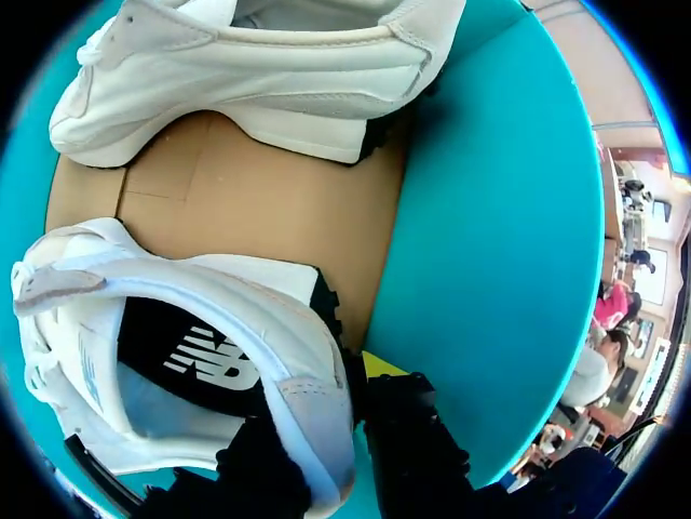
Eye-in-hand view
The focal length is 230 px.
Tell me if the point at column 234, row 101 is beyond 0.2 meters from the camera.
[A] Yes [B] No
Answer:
[B] No
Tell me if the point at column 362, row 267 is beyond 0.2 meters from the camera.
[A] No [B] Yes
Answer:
[A] No
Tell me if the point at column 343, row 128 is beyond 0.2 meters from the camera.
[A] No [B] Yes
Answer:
[A] No
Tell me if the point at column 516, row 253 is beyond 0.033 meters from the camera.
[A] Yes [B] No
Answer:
[A] Yes
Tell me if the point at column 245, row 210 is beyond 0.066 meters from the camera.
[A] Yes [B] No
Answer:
[A] Yes
